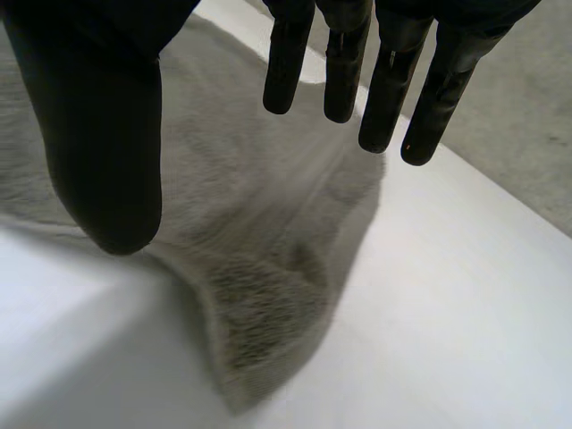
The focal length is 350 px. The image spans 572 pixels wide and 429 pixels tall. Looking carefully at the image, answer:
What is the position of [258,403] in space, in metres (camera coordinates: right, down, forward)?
(-0.011, 0.086, 0.157)

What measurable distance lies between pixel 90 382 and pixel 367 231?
0.749 feet

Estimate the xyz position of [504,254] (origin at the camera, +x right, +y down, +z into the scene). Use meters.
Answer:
(0.255, 0.049, 0.402)

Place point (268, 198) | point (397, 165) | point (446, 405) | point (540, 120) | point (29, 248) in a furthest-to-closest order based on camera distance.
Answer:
point (540, 120)
point (397, 165)
point (268, 198)
point (446, 405)
point (29, 248)

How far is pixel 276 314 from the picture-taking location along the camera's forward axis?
0.197 meters

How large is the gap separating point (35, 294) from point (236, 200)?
138mm

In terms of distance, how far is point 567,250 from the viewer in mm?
531

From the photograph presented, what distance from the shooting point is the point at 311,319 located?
206mm

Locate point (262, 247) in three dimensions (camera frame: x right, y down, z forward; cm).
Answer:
(-1.3, 2.3, 23.2)

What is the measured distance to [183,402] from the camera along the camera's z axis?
0.145 metres

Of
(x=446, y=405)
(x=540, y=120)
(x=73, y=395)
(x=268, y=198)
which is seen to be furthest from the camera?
(x=540, y=120)

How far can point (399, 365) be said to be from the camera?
0.210 metres

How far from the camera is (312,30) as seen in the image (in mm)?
704

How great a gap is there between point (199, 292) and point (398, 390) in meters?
0.124

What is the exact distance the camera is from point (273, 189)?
29.0 centimetres

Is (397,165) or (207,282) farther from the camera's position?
(397,165)

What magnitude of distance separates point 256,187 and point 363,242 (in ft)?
0.320

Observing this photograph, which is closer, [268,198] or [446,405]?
[446,405]

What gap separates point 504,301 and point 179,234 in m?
0.297

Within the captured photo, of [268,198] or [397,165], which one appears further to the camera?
[397,165]

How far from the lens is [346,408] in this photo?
6.87 inches

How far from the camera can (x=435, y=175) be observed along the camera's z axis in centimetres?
50.0

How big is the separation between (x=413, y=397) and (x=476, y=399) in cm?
5.3
